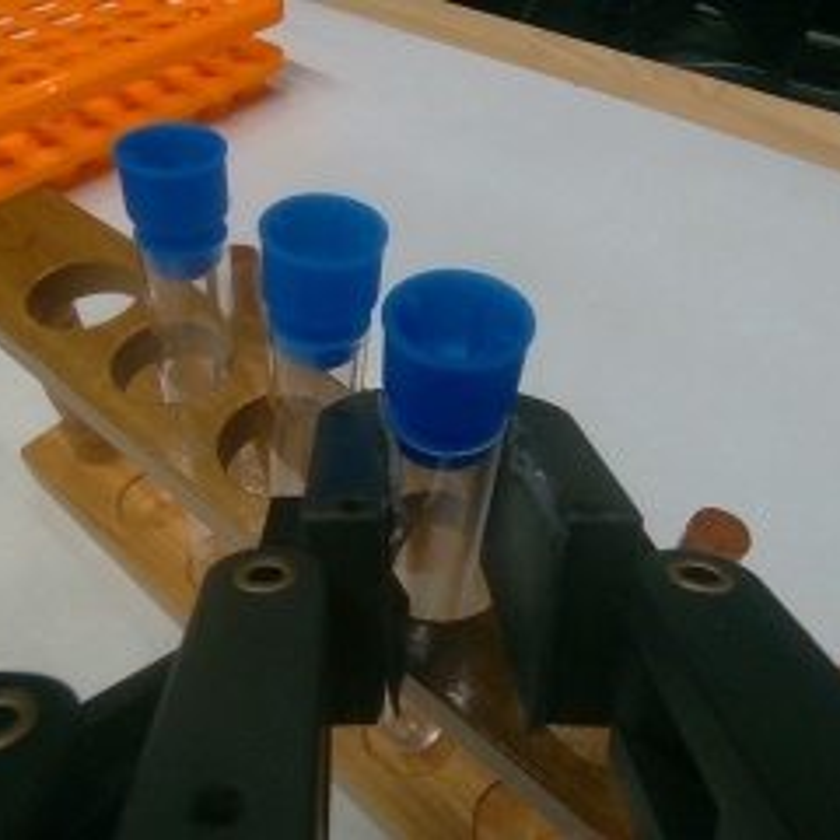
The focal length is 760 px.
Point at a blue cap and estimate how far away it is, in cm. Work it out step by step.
Position in the image: (323, 232)
Edges: (304, 363), (328, 197)
Apparent size = √((328 − 304)² + (363 − 197)²) = 168 px
Real size ≈ 1.8 cm
Distance = focal length × real size / apparent size = 760 × 1.8 / 168 = 8.1 cm
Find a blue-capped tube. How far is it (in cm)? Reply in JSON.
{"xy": [460, 316], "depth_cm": 7.1}
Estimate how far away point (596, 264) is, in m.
0.29
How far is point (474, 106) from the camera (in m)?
0.38
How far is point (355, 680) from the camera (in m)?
0.08
